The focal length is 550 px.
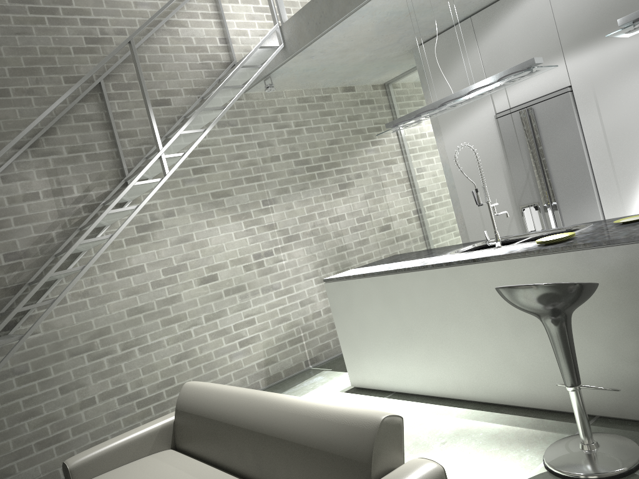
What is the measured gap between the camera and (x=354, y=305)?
14.8 feet

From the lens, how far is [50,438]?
435 cm

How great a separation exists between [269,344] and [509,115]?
3.20 meters

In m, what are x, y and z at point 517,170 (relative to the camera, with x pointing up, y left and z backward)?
(0.64, -1.85, -5.16)

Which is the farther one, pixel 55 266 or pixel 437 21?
pixel 437 21

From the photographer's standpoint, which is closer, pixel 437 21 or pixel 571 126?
pixel 571 126

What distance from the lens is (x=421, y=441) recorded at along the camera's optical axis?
336 cm

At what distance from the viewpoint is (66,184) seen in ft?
15.4

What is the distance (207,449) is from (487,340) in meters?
1.83

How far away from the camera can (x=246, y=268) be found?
5.58 meters

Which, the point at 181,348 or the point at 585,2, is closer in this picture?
the point at 585,2

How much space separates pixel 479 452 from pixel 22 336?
2.88m

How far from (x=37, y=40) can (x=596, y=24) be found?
4.61 metres

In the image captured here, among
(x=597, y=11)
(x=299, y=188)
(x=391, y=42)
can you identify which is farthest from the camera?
(x=299, y=188)

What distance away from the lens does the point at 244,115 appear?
229 inches

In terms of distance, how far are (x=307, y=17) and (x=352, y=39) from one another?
1.62 feet

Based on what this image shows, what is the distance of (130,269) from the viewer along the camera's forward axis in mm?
4894

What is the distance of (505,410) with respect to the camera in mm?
3484

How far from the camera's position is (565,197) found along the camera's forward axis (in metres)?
4.86

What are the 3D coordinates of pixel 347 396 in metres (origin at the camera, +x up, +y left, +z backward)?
(-1.30, -0.23, -4.58)

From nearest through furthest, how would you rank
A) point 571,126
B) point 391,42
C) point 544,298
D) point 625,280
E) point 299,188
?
point 544,298 < point 625,280 < point 571,126 < point 391,42 < point 299,188

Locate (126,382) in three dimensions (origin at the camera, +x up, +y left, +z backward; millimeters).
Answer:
(-1228, 1656, -4744)

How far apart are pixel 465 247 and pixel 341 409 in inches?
95.8
